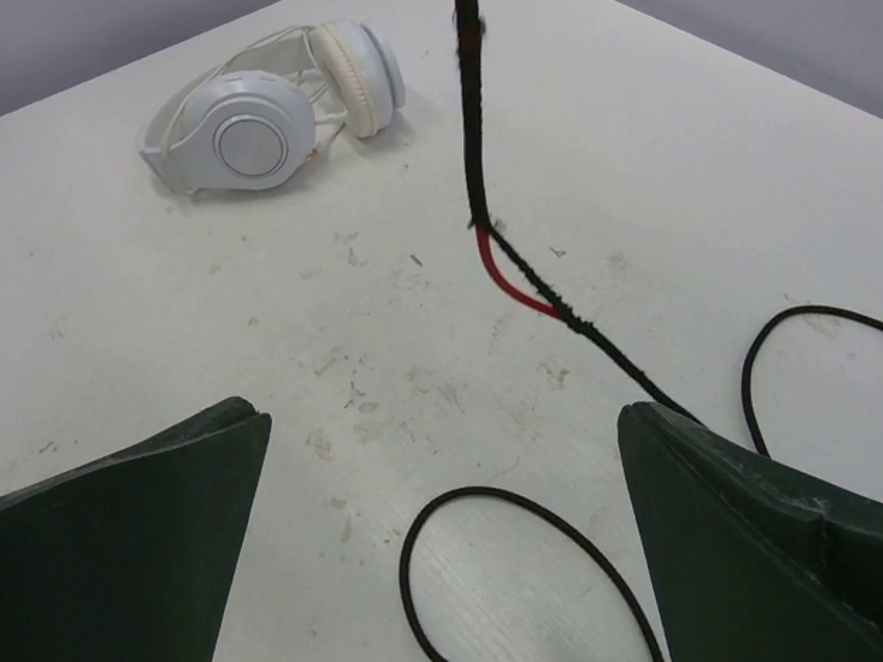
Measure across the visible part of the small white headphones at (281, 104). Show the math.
Physical size ≈ 18.8 cm
Opposite edges: (156, 171), (390, 48)
Apparent size = sqrt((390 - 156)^2 + (171 - 48)^2) = 264 px
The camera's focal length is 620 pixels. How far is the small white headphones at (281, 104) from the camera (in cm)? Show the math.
Depth = focal length * physical size / apparent size = 620 * 18.8 / 264 = 44.2 cm
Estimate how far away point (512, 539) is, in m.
0.292
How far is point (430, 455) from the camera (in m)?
0.321
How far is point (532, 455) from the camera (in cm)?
31.7
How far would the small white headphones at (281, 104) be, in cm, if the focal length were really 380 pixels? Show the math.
Depth = focal length * physical size / apparent size = 380 * 18.8 / 264 = 27.1 cm
